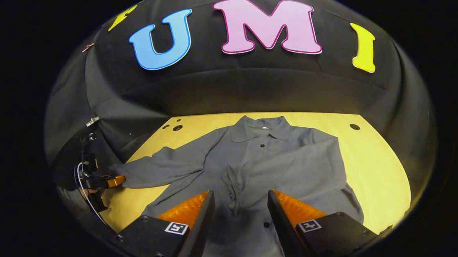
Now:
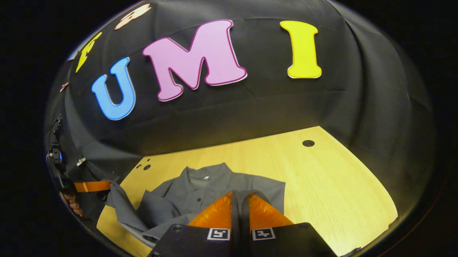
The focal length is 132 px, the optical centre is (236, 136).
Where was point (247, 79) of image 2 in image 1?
[321, 55]
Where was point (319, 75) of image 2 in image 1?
[373, 71]
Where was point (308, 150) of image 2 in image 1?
[355, 132]
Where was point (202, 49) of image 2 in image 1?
[284, 18]
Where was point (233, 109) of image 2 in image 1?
[298, 79]
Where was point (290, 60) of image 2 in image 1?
[355, 52]
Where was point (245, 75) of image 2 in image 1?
[320, 51]
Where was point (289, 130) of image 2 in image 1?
[335, 112]
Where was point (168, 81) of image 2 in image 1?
[239, 35]
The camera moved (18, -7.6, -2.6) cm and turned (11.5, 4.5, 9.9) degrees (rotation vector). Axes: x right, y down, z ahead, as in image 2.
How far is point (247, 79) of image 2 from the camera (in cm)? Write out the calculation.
In image 1: (321, 55)
Lens distortion: too large to triangulate
Depth ≈ 43.3 cm
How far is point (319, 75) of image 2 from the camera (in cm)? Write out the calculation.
In image 1: (373, 71)
Lens distortion: too large to triangulate
Depth ≈ 41.0 cm
